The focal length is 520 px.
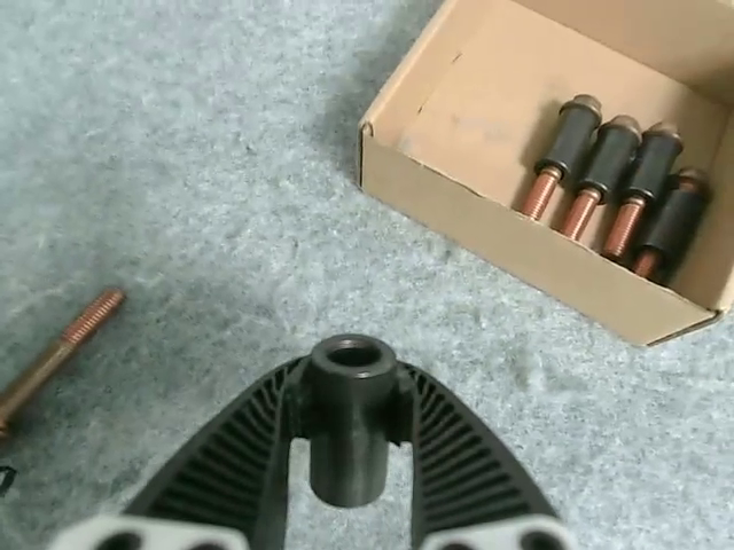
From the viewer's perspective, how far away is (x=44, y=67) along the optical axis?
26.1 centimetres

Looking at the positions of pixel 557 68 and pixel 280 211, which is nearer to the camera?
pixel 280 211

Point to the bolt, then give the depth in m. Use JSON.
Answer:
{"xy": [57, 350], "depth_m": 0.205}

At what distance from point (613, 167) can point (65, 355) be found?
248mm

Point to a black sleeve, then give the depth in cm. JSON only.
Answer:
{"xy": [346, 427], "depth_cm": 11.5}

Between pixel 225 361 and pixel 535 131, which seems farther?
pixel 535 131

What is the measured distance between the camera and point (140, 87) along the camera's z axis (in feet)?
0.852

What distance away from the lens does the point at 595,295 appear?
21.1cm

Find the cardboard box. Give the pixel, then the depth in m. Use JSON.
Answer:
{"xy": [505, 243], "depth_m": 0.214}

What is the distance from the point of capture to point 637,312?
20.6cm

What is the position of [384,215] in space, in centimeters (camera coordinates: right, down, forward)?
(0.2, -2.8, 24.3)

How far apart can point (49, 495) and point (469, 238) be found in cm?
19.4

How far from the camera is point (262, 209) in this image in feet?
0.789

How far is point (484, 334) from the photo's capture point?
8.91 inches

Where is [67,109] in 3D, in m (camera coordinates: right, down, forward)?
(-0.153, -0.081, 0.253)

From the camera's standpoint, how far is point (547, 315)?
9.09 inches

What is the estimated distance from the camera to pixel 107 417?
0.205 meters

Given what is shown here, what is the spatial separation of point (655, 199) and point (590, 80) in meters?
0.080

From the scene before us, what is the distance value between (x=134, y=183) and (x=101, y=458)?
12.1 centimetres

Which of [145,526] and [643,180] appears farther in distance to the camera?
[643,180]
